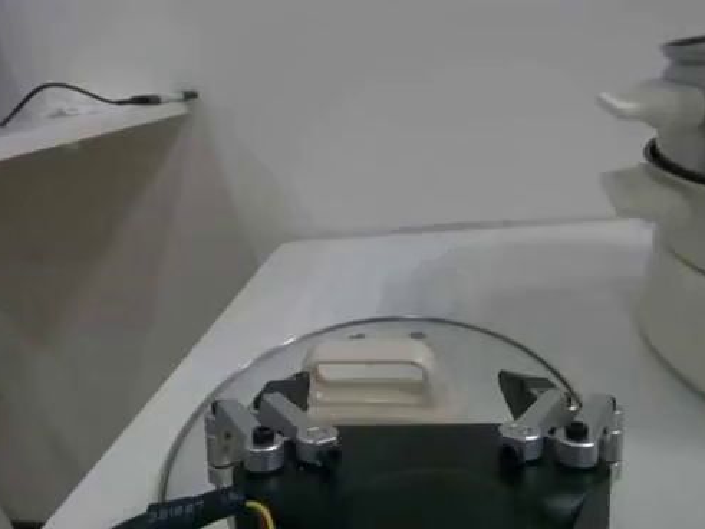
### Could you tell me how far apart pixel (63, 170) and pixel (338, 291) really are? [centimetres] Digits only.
49.7

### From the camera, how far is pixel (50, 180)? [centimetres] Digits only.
74.8

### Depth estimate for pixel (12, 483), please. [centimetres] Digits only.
110.1

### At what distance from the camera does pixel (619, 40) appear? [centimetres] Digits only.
52.6

